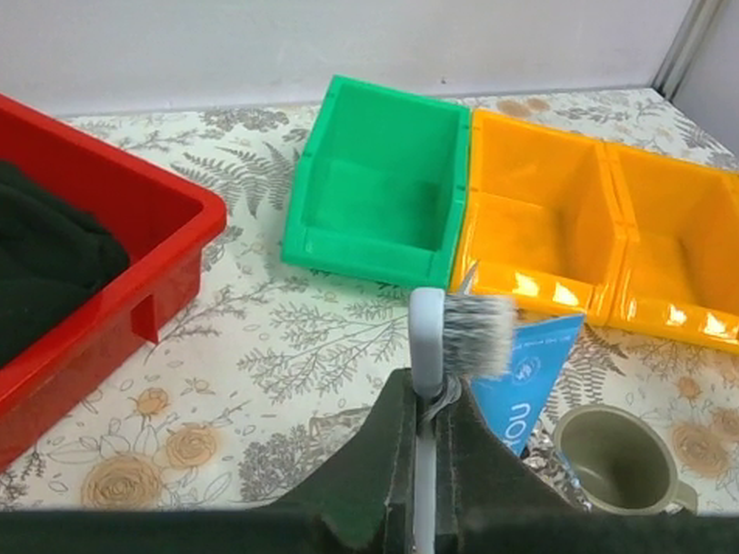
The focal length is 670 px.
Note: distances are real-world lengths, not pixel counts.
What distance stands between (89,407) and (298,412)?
11.8 centimetres

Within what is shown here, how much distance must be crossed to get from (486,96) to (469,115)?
26.6cm

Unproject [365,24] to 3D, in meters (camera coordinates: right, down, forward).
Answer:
(-0.001, -0.253, 0.682)

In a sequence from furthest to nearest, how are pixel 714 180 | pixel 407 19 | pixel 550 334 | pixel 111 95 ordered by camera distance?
1. pixel 407 19
2. pixel 111 95
3. pixel 714 180
4. pixel 550 334

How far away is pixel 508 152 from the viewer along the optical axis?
1.912 ft

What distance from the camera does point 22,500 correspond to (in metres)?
0.352

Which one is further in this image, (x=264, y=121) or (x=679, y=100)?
(x=679, y=100)

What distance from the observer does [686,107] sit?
35.29 inches

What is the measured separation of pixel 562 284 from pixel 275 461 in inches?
9.26

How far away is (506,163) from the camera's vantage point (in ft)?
1.940

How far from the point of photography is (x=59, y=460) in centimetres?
37.1

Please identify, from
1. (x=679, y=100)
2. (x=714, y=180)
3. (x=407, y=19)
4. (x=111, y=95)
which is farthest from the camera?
(x=679, y=100)

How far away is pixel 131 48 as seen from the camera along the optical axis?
2.008 ft

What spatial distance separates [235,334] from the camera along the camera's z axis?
1.485 ft

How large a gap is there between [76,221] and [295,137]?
0.249 metres

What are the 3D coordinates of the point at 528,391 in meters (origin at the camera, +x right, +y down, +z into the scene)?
(0.064, 0.046, 0.260)

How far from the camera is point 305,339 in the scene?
45.9cm

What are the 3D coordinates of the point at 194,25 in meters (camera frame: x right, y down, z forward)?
(-0.153, -0.223, 0.620)

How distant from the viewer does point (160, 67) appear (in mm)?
632

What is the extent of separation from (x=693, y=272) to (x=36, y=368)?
51.7 centimetres

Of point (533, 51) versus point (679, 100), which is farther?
point (679, 100)

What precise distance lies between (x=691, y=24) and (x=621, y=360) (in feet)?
1.941
